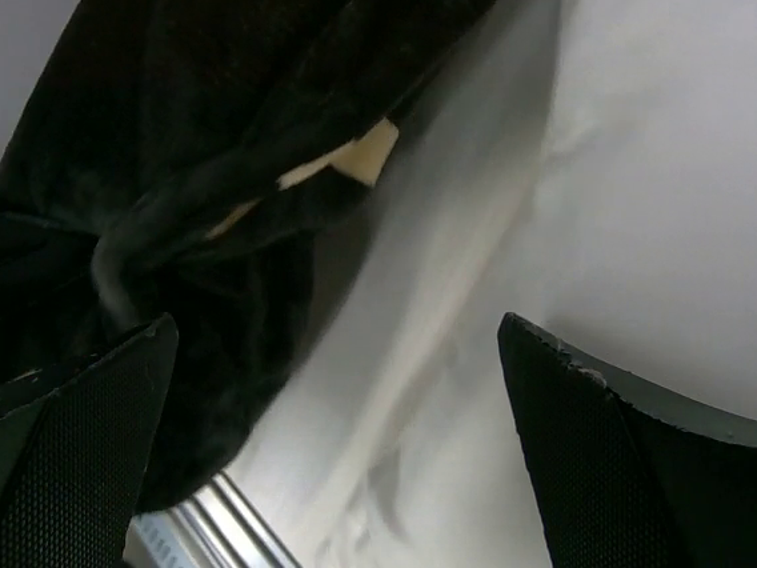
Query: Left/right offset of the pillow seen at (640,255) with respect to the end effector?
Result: 8.3 cm to the right
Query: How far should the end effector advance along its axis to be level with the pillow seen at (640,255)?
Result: 1.0 cm
